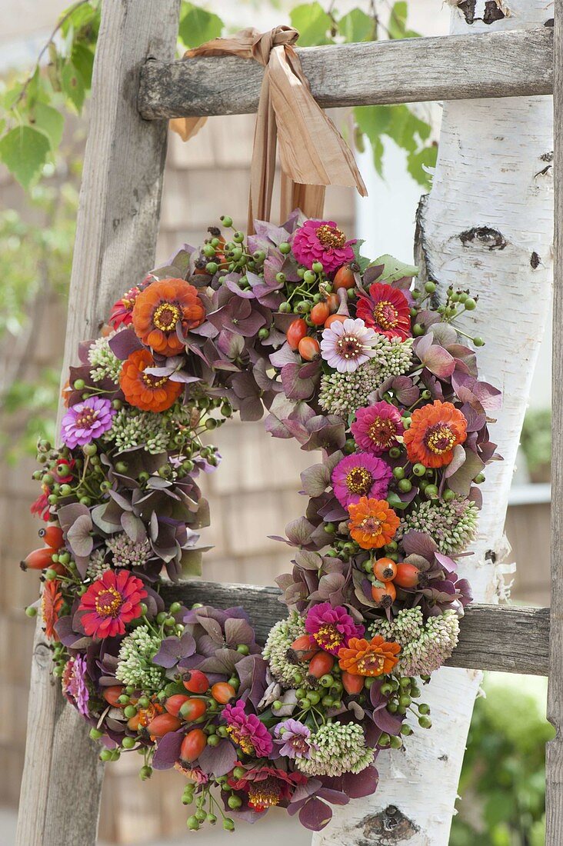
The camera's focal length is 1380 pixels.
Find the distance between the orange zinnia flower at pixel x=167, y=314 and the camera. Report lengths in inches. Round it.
37
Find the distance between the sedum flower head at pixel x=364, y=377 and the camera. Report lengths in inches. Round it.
36
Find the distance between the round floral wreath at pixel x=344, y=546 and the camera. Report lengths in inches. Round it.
35
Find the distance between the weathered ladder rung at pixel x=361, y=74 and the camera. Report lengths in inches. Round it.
37
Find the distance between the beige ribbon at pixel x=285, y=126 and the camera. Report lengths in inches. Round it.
38
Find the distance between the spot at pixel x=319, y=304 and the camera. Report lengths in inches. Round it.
36
